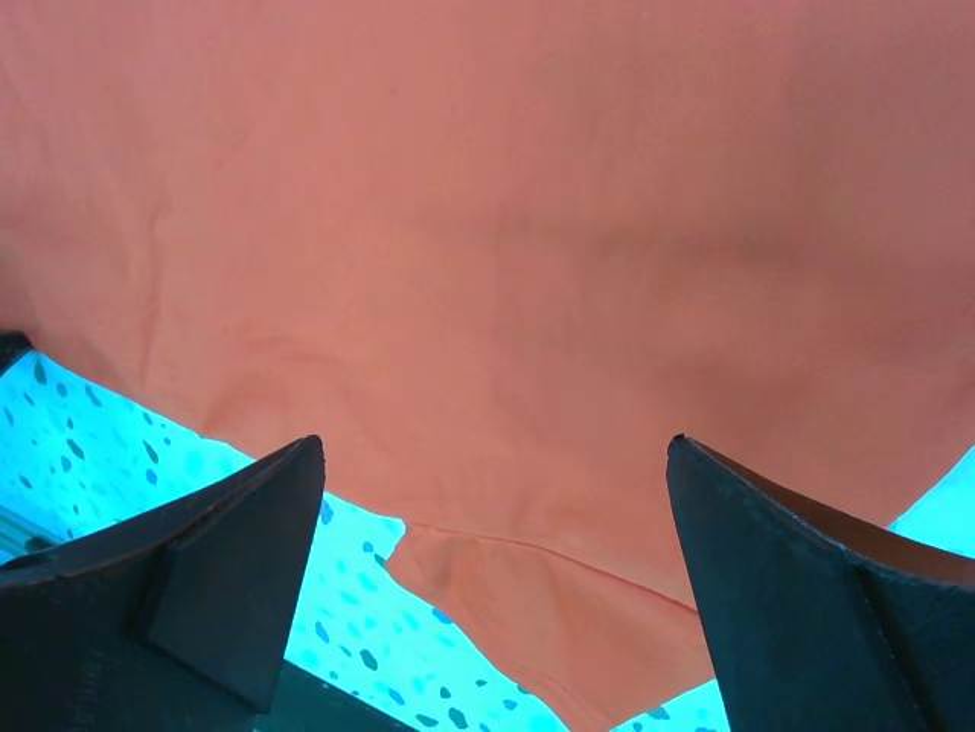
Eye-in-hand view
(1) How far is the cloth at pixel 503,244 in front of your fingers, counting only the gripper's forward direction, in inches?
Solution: 4 in
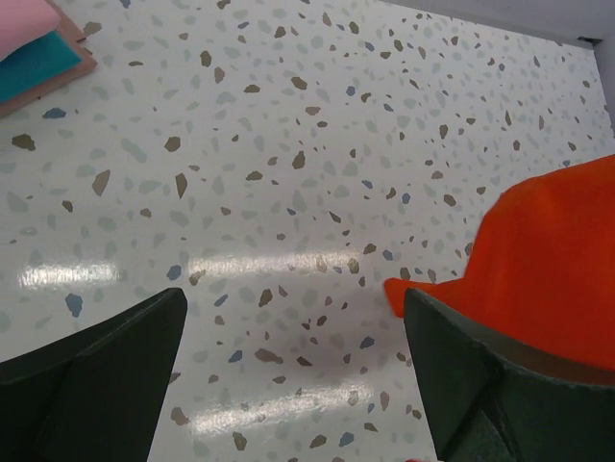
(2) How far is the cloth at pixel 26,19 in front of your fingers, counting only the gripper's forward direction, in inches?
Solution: 9 in
